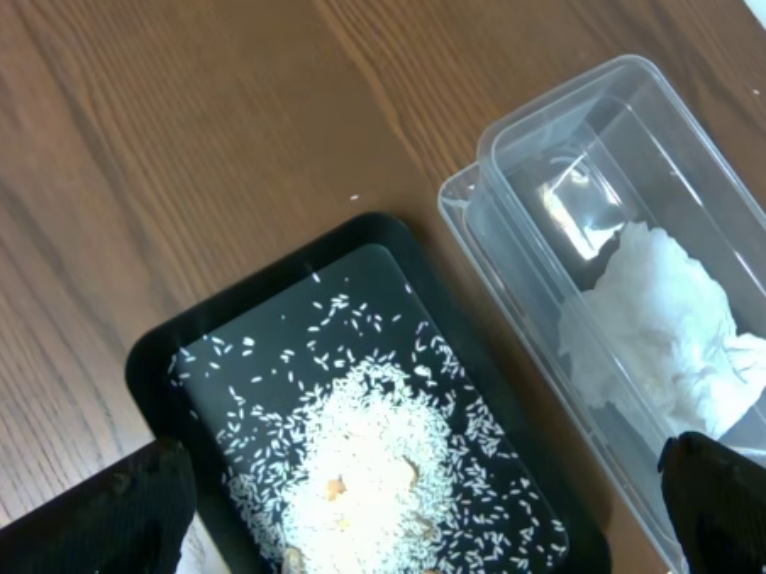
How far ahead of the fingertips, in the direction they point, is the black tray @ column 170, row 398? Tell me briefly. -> 196 millimetres.
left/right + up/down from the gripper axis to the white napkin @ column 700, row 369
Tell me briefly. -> The gripper should go 185 millimetres right and 149 millimetres down.
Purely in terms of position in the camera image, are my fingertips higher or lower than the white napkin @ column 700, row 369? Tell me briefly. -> In the camera image, the fingertips appear lower than the white napkin @ column 700, row 369.
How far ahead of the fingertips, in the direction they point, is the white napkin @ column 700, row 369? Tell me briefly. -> 230 millimetres.
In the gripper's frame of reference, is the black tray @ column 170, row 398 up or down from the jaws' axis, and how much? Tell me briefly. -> Go 146 millimetres down.
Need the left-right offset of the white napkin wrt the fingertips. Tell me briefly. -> 185 millimetres right, more or less.
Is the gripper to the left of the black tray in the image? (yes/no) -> No.
